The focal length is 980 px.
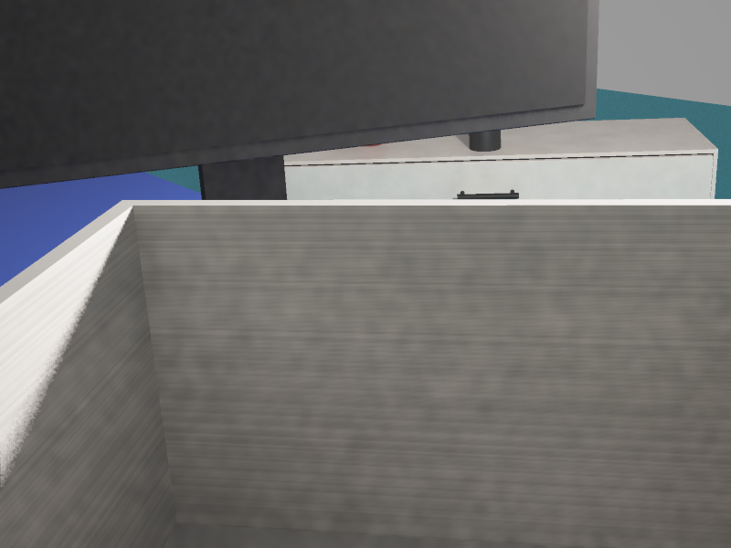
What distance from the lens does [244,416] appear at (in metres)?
0.466

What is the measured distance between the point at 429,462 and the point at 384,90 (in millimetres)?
290

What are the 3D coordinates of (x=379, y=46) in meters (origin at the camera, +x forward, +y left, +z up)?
(0.646, -0.009, 0.150)

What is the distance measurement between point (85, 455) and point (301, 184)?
1.469m

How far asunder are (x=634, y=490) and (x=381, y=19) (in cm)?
34.7

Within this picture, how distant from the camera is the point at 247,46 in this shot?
621mm

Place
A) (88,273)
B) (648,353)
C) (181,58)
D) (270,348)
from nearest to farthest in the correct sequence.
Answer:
(88,273)
(648,353)
(270,348)
(181,58)

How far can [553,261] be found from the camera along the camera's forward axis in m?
0.413

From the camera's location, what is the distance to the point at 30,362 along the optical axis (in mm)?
350

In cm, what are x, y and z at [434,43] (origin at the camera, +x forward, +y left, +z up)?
(65.6, -4.6, 15.4)

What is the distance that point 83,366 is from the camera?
39.1 cm

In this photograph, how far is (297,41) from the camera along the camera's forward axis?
62.9 cm

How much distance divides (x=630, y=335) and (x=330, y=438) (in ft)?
0.478

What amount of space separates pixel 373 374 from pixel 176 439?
0.106 m

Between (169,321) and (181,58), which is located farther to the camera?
(181,58)

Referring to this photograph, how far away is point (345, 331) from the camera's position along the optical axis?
1.447 ft

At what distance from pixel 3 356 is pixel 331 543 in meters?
0.203

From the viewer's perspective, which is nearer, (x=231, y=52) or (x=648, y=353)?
(x=648, y=353)

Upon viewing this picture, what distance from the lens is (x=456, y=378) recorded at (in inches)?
17.32

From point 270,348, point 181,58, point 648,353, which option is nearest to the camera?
point 648,353

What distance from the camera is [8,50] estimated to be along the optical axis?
581 millimetres

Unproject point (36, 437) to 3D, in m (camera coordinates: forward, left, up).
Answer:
(0.355, 0.119, -0.059)

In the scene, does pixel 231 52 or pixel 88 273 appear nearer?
pixel 88 273
